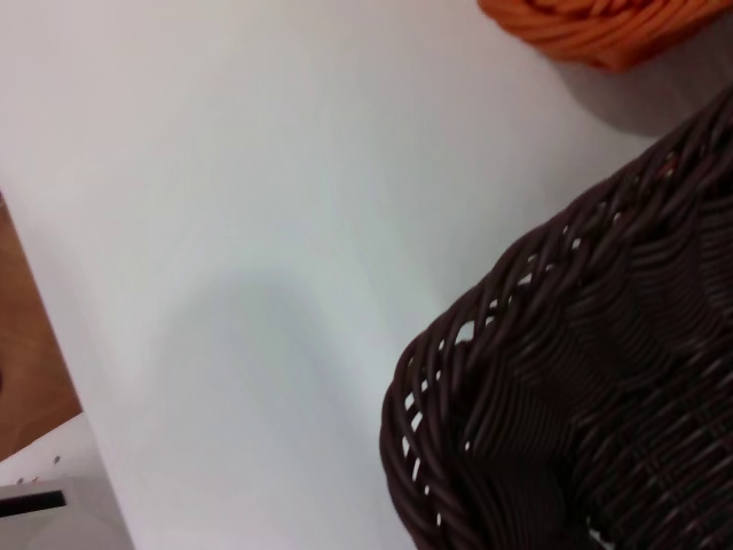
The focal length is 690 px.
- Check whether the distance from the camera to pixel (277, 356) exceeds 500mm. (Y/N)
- N
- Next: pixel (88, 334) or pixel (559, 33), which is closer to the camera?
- Pixel (559, 33) is closer to the camera.
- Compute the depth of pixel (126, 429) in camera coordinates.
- It's about 293mm away.
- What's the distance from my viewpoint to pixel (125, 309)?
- 304mm.
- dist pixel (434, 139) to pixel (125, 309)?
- Close to 152mm.
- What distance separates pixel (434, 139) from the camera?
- Roughly 285mm.
